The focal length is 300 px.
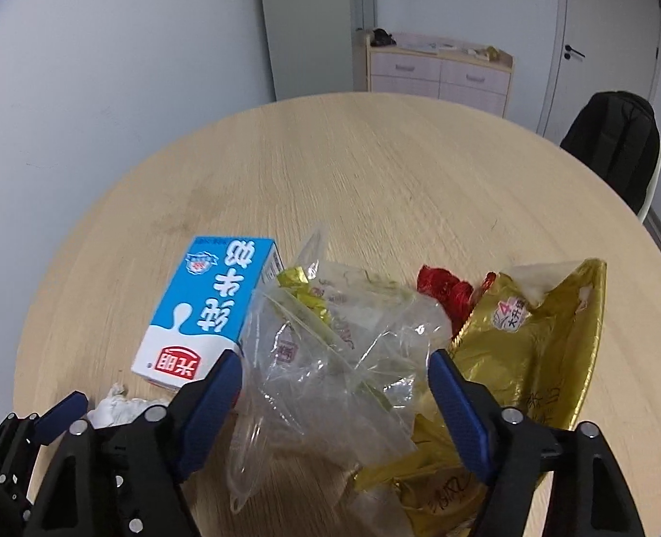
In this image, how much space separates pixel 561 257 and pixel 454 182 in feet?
0.449

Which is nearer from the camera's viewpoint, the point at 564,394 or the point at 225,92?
the point at 564,394

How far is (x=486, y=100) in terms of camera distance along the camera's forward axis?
124.4 centimetres

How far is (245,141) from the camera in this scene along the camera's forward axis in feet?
1.318

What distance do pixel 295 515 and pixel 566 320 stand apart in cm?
16.8

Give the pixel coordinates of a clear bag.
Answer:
[330, 351]

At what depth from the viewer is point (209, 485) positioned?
0.408 ft

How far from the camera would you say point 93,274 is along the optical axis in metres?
0.249

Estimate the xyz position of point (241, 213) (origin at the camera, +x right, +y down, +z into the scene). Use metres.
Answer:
(-0.088, -0.055, 0.280)

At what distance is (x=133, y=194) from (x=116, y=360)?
0.882ft

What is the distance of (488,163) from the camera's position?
31.6 cm

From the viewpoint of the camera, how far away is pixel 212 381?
8.8cm

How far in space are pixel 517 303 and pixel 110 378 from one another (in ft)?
0.929

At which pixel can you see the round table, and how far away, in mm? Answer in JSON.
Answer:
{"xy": [378, 168], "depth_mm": 314}

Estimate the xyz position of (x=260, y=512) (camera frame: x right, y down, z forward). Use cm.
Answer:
(-3.8, 12.9, 11.4)

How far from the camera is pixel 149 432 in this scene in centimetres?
6.0

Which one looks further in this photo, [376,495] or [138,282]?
[138,282]

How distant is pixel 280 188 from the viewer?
11.88 inches

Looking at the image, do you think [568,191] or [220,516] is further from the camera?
[568,191]
